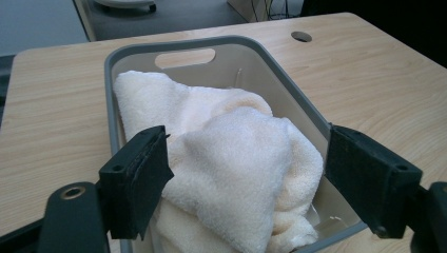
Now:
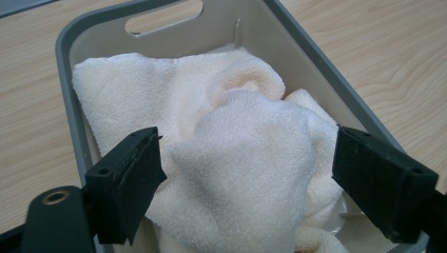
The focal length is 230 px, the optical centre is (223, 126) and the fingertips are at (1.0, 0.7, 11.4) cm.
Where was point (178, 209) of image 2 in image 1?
[184, 179]
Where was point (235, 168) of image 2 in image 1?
[233, 146]
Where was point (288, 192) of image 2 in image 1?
[270, 166]
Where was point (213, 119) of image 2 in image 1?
[219, 119]
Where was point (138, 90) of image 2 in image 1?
[163, 97]
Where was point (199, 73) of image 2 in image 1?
[206, 100]
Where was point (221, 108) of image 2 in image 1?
[225, 114]
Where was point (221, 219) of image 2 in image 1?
[219, 180]
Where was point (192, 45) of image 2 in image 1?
[202, 83]
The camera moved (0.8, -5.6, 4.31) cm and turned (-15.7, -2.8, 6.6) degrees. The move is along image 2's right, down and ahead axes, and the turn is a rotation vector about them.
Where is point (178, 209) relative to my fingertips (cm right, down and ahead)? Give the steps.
Same point in image 1: (184, 179)
Lens distortion: small
Without the rotation = (184, 179) rotated by (15.7, 2.8, -6.6) degrees = (199, 118)
Parallax in y = 118 − 209 = -91 px
Pixels from centre = 118 − 126 = -8 px
Depth = (focal length × move down − pixels from centre × move ahead) ÷ parallax = (230 × (-5.6) − (-8) × 4.31) ÷ (-91) = (-1288 − (-34.48)) ÷ (-91) = -1253.52 ÷ (-91) = 13.8 cm
Right of the camera = (x − centre x) × depth ÷ focal length = (178 − 223) × 13.8 ÷ 230 = -2.7 cm
Down from the camera = (y − centre y) × depth ÷ focal length = (209 − 126) × 13.8 ÷ 230 = 5.0 cm
Offset = (right, down, depth) − fingertips = (-2.7, 5.0, 13.8) − (1.0, 0.7, 11.4) = (-3.7, 4.3, 2.4) cm
Between the fingers? no
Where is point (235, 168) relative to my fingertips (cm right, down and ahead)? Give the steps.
Same point in image 1: (233, 146)
Lens distortion: small
Without the rotation = (233, 146) rotated by (15.7, 2.8, -6.6) degrees = (243, 81)
Parallax in y = 81 − 168 = -87 px
Pixels from centre = 81 − 126 = -45 px
Depth = (focal length × move down − pixels from centre × move ahead) ÷ parallax = (230 × (-5.6) − (-45) × 4.31) ÷ (-87) = (-1288 − (-193.95)) ÷ (-87) = -1094.05 ÷ (-87) = 12.6 cm
Right of the camera = (x − centre x) × depth ÷ focal length = (235 − 223) × 12.6 ÷ 230 = 0.7 cm
Down from the camera = (y − centre y) × depth ÷ focal length = (168 − 126) × 12.6 ÷ 230 = 2.3 cm
Offset = (right, down, depth) − fingertips = (0.7, 2.3, 12.6) − (1.0, 0.7, 11.4) = (-0.3, 1.6, 1.2) cm
Between the fingers? no
